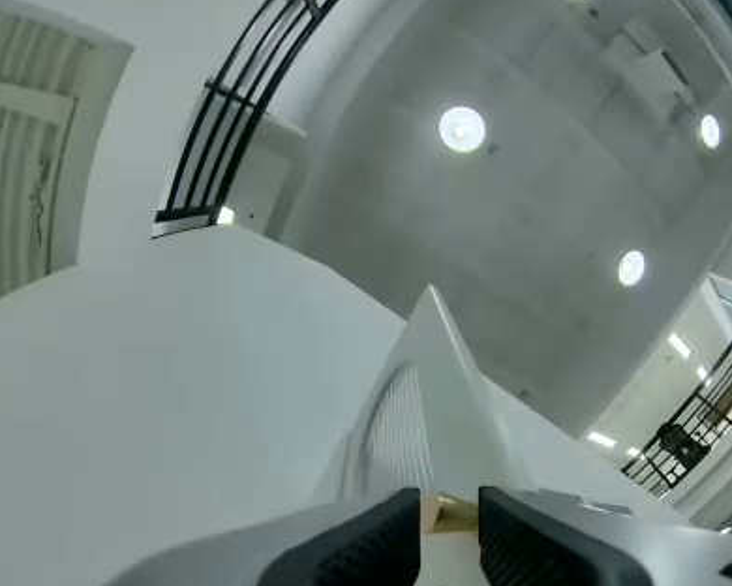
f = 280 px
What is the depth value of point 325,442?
2.4 ft.
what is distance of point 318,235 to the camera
Estimated at 15.6 ft.
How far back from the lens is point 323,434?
It's 2.5 ft away.
